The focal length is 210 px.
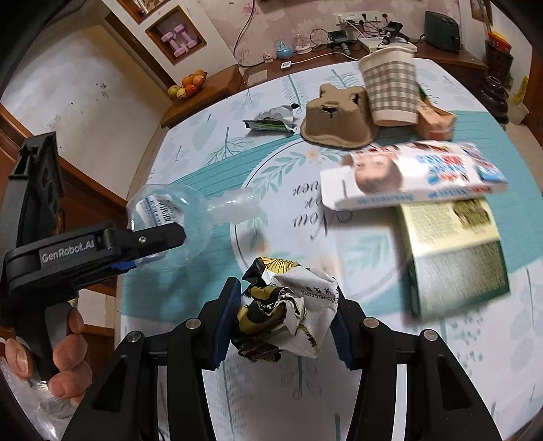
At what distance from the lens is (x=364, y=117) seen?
0.629 ft

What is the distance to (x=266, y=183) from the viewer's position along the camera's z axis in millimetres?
232

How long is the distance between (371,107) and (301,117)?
0.355 feet

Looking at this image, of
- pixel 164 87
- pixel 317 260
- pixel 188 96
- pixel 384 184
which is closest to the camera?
pixel 384 184

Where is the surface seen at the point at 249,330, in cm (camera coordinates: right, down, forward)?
(-1.4, 4.2, 8.4)

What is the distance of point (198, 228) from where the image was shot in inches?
5.96

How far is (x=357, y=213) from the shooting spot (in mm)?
182

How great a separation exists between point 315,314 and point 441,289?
98mm

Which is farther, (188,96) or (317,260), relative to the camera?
(188,96)

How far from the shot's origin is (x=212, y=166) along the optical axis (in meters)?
0.28

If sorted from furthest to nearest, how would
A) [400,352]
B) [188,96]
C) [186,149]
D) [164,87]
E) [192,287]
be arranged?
[164,87], [188,96], [186,149], [192,287], [400,352]

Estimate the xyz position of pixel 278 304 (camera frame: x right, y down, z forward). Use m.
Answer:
(-0.001, 0.029, 0.082)

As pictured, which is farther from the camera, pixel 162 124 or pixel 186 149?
pixel 162 124

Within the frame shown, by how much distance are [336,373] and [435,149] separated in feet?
0.66

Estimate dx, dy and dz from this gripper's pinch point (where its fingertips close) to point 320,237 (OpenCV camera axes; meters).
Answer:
(0.035, -0.033, 0.057)

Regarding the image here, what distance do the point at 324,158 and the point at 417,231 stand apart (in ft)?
0.43

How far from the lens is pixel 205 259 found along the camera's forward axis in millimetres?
223

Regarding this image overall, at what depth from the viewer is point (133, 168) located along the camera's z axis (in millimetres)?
1752

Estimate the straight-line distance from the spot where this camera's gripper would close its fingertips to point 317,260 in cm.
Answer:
6.1

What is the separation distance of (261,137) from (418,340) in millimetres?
283

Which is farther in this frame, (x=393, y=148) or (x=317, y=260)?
(x=317, y=260)

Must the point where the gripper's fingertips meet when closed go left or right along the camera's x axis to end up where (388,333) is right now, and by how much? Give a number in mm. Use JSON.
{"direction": "right", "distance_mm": 40}

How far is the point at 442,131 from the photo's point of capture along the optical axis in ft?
0.50

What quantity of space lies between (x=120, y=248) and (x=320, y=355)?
0.538 ft

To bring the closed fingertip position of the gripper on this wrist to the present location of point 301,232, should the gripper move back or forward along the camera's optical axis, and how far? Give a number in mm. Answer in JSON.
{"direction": "forward", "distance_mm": 66}

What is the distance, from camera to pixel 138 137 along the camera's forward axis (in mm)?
1798

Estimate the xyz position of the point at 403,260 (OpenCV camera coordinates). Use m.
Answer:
(0.103, 0.022, 0.152)
